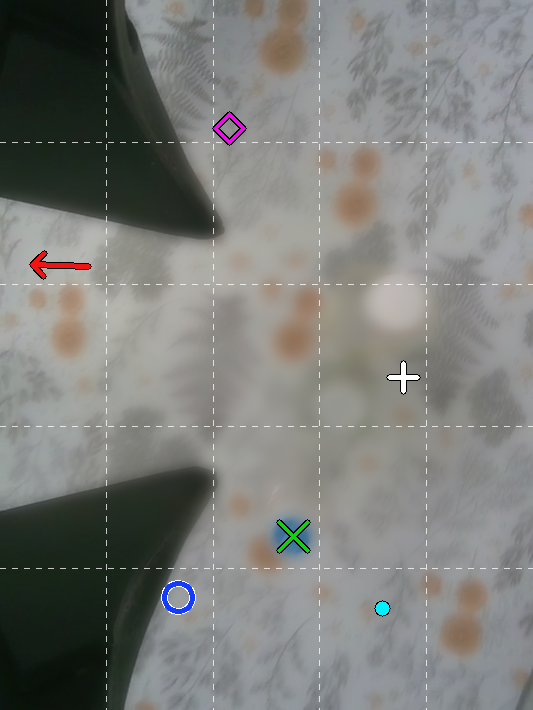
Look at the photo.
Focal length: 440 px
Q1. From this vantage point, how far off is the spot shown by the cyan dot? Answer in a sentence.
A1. The spot shown by the cyan dot sits about 16.9 inches away.

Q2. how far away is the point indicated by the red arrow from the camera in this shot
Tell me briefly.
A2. Maybe 18.3 inches.

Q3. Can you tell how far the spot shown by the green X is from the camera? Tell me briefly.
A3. Looks like 10.9 inches.

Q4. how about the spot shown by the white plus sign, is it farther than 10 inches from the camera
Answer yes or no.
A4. Yes.

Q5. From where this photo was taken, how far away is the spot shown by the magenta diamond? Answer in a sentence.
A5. The camera is 17.4 inches from the spot shown by the magenta diamond.

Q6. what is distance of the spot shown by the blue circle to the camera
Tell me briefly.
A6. Approximately 17.8 inches.

